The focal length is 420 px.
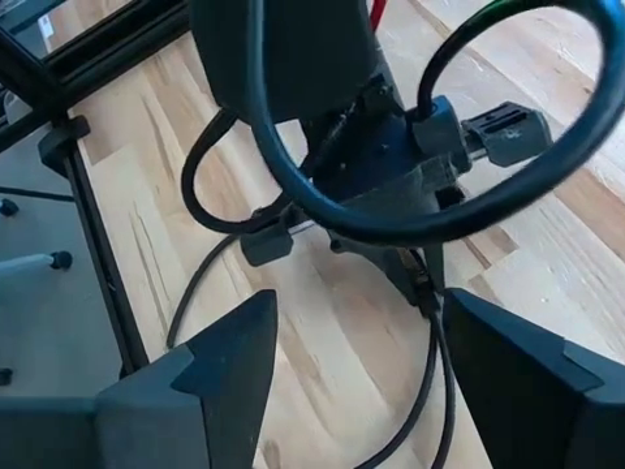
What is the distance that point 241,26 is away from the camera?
0.435 feet

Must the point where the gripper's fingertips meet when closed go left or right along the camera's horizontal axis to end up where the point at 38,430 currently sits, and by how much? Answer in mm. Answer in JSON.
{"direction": "left", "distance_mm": 36}

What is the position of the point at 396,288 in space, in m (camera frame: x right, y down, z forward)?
(0.059, 0.038, 0.297)

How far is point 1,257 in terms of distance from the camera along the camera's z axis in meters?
1.555

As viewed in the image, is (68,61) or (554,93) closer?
(554,93)

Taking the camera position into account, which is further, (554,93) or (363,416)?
(554,93)

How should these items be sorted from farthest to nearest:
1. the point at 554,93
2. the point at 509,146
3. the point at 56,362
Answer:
the point at 56,362 > the point at 554,93 > the point at 509,146

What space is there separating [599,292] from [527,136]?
0.411 feet

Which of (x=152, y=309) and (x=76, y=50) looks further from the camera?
(x=76, y=50)

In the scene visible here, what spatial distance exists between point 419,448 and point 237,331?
22.4cm

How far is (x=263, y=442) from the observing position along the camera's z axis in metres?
0.281

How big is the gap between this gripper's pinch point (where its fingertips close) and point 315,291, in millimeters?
206

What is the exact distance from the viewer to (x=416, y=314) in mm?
286

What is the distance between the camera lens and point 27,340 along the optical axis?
4.524 ft

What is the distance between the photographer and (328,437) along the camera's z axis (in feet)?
0.891

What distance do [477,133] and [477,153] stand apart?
10 millimetres

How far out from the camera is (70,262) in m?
1.454

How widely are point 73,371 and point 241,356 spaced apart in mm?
1461

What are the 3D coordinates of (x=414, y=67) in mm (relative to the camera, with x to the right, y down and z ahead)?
(90, -147, 368)

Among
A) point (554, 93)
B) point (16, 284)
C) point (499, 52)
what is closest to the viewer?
point (554, 93)

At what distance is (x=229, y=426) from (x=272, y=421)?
0.239m

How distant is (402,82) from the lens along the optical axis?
0.365 metres

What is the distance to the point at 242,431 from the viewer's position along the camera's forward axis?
0.074m

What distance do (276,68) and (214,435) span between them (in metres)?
0.114

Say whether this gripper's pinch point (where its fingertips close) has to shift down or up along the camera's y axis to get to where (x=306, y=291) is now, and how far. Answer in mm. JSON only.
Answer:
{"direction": "down", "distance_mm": 23}

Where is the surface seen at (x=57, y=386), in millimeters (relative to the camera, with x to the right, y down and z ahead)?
(-763, 455, 1282)

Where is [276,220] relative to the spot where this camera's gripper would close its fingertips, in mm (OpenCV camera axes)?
(-34, -27, 139)
